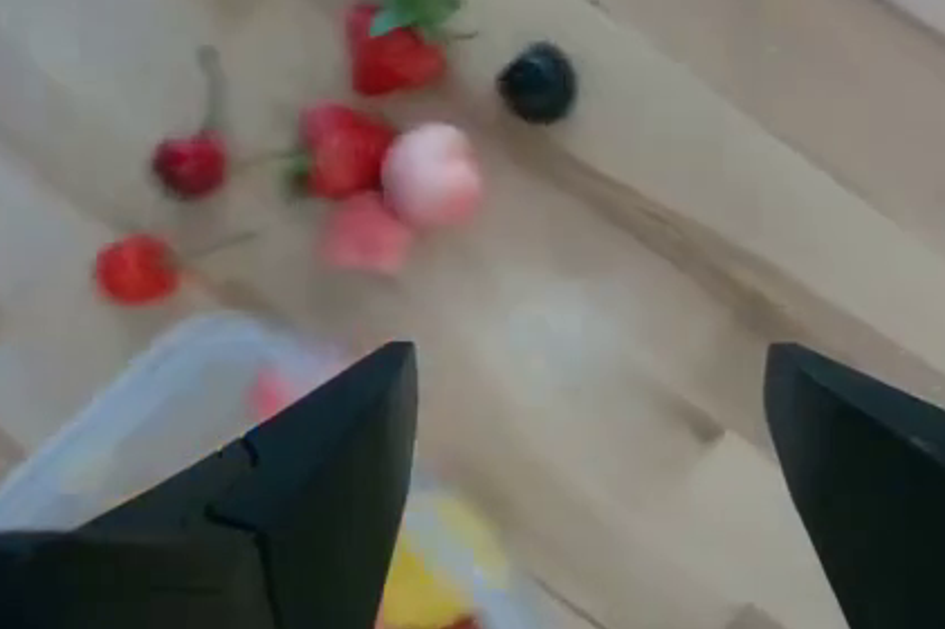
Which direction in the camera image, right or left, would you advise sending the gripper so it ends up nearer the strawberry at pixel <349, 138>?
left
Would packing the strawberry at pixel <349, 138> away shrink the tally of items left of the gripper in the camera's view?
yes
